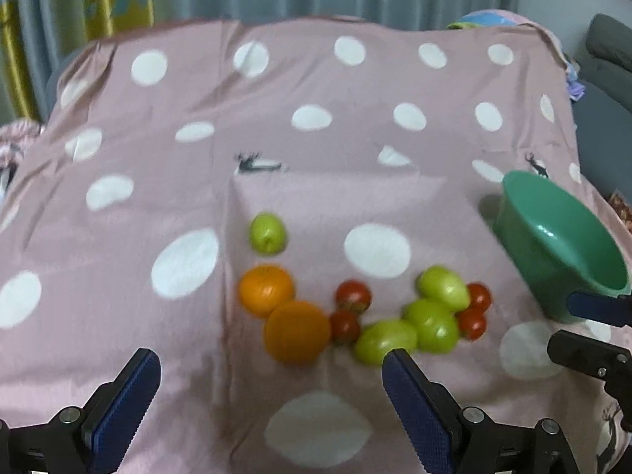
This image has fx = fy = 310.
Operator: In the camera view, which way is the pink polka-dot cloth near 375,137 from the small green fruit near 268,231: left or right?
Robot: Right.
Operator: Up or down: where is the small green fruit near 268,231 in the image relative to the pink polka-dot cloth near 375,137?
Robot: Down.
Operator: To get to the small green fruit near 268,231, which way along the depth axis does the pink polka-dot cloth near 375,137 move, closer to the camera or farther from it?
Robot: Closer.
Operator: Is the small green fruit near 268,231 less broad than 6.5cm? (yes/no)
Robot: Yes.
